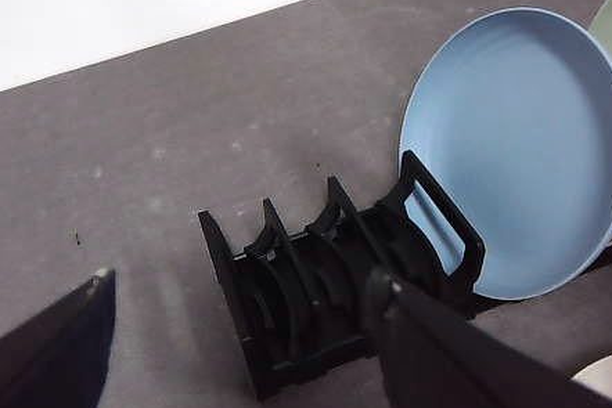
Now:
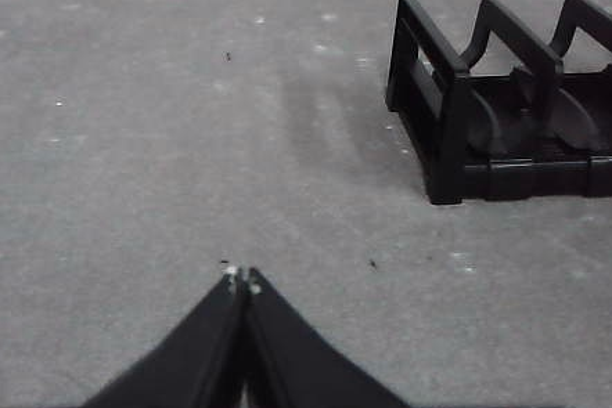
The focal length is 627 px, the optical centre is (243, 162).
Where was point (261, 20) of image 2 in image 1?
[98, 172]
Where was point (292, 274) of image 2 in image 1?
out of view
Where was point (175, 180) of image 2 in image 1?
out of view
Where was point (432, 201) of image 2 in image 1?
[258, 397]
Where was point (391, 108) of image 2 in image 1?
[220, 282]
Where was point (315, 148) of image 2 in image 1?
[164, 355]
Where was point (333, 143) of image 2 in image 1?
[178, 342]
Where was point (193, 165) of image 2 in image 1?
out of view
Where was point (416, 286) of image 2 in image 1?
out of view
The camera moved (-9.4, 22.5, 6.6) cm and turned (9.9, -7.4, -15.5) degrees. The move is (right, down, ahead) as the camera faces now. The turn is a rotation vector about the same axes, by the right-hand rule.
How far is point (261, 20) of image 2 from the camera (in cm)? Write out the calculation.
In image 1: (98, 172)
Lens distortion: small
Corrected for the turn = (98, 172) rotated by (-9.9, 7.4, 15.5) degrees = (167, 251)
Shift in y = 251 - 20 = 231 px
Pixels from centre = 251 - 162 = 89 px
Depth = (focal length * move down - pixels from centre * move ahead) / shift = (627 * 22.5 - 89 * 6.6) / 231 = (14107.5 - 587.4) / 231 = 13520.1 / 231 = 58.5 cm
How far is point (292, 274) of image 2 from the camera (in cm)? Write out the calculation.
In image 1: out of view, so can't triangulate
Depth by eye ~ 30.1 cm
